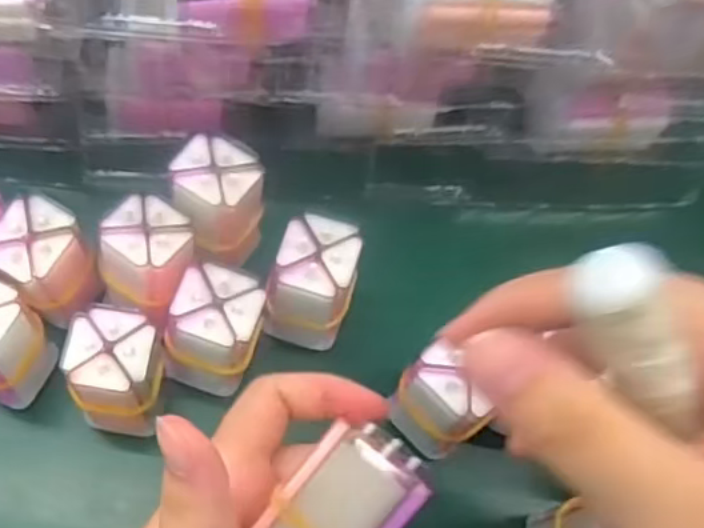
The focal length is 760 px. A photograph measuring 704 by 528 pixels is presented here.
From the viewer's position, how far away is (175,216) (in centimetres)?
30.4

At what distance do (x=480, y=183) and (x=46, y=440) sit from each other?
9.42 inches

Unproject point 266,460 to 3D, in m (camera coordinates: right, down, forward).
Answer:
(-0.029, 0.065, 0.245)

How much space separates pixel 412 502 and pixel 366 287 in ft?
0.707

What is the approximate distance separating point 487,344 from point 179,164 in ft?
0.592

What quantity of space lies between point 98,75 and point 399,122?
0.469 ft

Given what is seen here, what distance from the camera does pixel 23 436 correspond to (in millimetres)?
301

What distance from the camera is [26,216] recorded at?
29.2 centimetres

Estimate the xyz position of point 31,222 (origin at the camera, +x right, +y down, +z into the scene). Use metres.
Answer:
(-0.128, -0.017, 0.291)

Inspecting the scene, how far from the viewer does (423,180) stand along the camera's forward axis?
0.400 meters

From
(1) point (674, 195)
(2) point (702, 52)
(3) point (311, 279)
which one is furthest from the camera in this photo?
(1) point (674, 195)

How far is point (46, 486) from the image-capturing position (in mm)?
292

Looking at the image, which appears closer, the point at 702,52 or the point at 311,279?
the point at 311,279

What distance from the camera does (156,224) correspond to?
30.0cm

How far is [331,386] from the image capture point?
260 millimetres

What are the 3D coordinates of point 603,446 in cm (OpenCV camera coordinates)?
(5.2, 3.9, 16.9)

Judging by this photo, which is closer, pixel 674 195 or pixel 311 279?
pixel 311 279

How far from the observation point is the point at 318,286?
301 mm

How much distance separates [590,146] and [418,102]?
0.081 meters

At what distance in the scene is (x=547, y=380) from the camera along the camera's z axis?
0.572 ft

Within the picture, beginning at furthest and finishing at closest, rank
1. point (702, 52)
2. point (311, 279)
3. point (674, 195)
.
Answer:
1. point (674, 195)
2. point (702, 52)
3. point (311, 279)

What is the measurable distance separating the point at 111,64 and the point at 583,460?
0.285m
